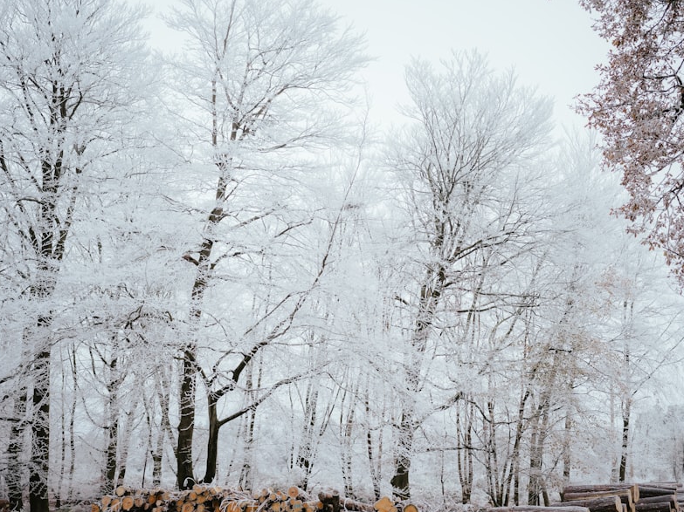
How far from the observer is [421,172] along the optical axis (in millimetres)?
11109

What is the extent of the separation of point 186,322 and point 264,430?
375 cm

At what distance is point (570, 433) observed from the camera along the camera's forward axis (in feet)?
35.6

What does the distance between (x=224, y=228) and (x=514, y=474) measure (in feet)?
30.0

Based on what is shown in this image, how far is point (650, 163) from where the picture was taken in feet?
19.2

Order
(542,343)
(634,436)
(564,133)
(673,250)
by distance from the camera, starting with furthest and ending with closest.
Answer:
(634,436) > (564,133) > (542,343) > (673,250)

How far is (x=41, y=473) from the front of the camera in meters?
7.88

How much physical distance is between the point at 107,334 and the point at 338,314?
3525mm

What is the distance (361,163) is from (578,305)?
575cm

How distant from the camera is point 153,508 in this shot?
22.7 feet

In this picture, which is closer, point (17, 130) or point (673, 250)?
point (673, 250)

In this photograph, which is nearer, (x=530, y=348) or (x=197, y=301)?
(x=197, y=301)

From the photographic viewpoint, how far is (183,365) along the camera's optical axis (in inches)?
327

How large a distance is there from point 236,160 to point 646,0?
5.96 metres

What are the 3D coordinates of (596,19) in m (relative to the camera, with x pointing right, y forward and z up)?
(3.36, 6.62, 3.11)

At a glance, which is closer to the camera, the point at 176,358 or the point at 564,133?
the point at 176,358

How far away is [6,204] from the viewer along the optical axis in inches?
312

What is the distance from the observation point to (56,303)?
682 centimetres

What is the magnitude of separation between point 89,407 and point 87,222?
10.9 feet

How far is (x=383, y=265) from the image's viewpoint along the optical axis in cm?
1032

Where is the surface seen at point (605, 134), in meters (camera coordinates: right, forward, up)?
(3.30, 6.19, 1.51)

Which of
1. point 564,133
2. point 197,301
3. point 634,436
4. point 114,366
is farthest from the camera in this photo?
point 634,436

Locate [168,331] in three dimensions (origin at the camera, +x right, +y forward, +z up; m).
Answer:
(-2.46, 7.08, -1.09)
